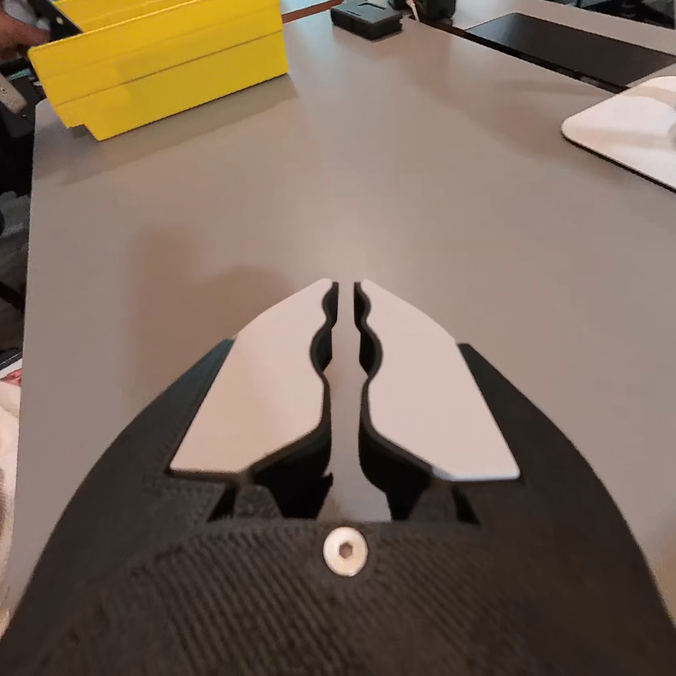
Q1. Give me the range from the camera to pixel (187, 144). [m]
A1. 0.396

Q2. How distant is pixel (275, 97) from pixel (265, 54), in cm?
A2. 5.9

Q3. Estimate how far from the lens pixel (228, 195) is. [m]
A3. 0.333

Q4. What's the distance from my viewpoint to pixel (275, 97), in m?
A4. 0.433

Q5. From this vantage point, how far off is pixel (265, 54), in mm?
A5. 430

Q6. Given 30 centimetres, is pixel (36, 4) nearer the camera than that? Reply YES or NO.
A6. NO

